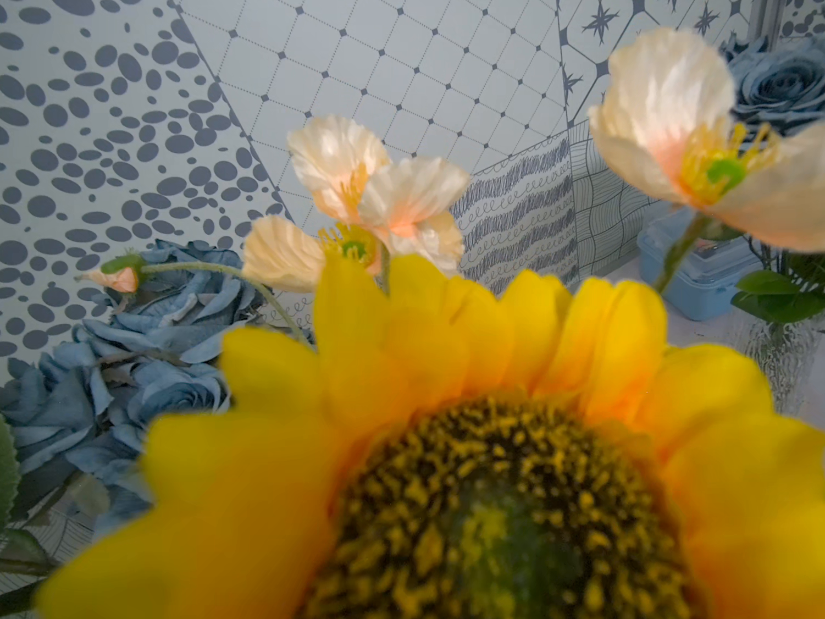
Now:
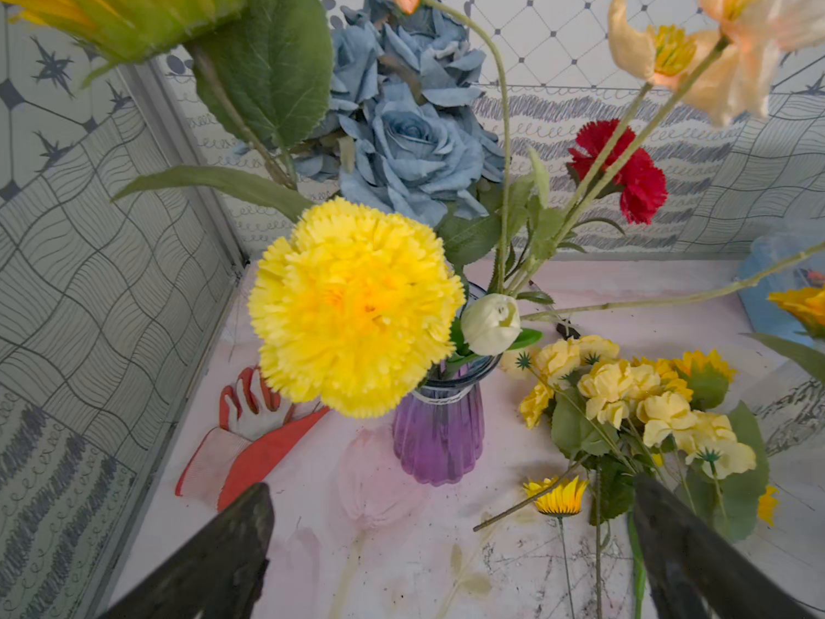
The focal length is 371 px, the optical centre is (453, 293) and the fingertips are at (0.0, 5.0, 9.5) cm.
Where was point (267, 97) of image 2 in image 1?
out of view
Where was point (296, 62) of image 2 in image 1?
out of view
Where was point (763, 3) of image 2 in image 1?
[371, 198]
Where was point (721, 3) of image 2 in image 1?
[342, 209]
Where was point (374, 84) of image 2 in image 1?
[104, 393]
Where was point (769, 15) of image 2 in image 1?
[379, 209]
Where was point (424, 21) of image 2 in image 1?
[163, 284]
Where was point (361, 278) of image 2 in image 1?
out of view
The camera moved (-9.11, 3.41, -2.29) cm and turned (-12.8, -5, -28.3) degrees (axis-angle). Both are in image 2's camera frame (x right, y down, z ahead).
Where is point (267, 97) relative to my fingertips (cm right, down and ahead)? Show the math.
In image 1: out of view, so can't triangulate
Depth by eye ≈ 17.9 cm
Right of the camera ≈ -9.0 cm
Down from the camera ≈ -8.8 cm
From the fingertips = (right, down, depth) - fingertips = (-9.0, -8.8, 17.9) - (0.0, 5.0, 9.5) = (-9.0, -13.8, 8.4) cm
Between the fingers? no
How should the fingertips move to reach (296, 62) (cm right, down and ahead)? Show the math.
In image 1: out of view, so can't triangulate
Depth by eye ≈ 17.1 cm
Right of the camera ≈ -7.2 cm
Down from the camera ≈ -9.9 cm
From the fingertips = (right, down, depth) - fingertips = (-7.2, -9.9, 17.1) - (0.0, 5.0, 9.5) = (-7.2, -14.9, 7.6) cm
Between the fingers? no
